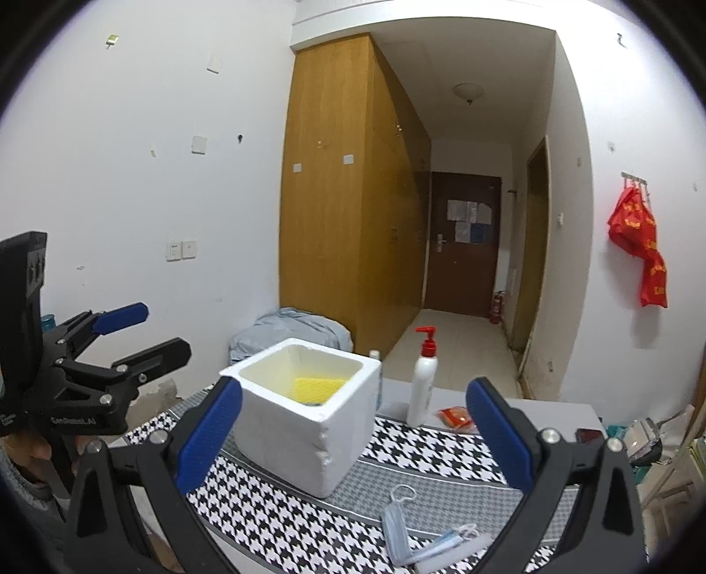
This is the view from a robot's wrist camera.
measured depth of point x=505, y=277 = 3.42 meters
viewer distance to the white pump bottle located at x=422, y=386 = 0.45 meters
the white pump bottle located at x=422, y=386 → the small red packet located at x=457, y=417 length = 0.11 meters
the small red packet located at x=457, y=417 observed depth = 0.47 meters
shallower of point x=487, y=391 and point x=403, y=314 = point x=487, y=391
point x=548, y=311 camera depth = 1.54 meters
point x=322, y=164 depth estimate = 1.50 meters
